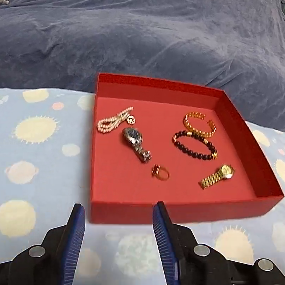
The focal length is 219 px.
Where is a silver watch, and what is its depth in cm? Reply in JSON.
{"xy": [135, 145], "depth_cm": 29.7}
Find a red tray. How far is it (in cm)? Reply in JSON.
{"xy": [182, 210], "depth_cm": 20.9}
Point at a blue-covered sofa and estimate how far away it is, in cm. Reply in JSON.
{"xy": [118, 25], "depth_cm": 70.6}
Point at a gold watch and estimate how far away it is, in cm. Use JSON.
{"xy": [218, 175], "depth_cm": 28.8}
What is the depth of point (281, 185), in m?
0.305
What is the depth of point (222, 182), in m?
0.287
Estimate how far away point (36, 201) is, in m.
0.229
